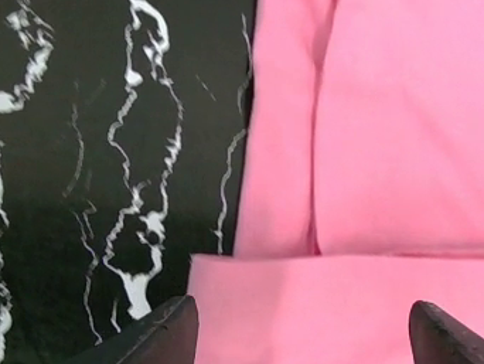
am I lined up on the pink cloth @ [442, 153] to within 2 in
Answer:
no
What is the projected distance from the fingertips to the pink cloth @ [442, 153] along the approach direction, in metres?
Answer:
0.148
